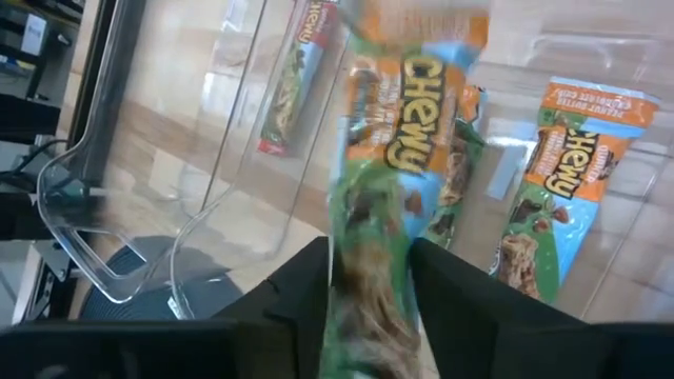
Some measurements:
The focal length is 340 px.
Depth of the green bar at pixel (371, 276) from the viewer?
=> 9.5 centimeters
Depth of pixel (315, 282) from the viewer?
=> 7.6 centimeters
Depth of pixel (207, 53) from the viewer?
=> 33.1 centimeters
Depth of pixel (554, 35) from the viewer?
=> 17.7 centimeters
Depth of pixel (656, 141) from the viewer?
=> 15.3 centimeters
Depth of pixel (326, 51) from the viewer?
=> 25.0 centimeters
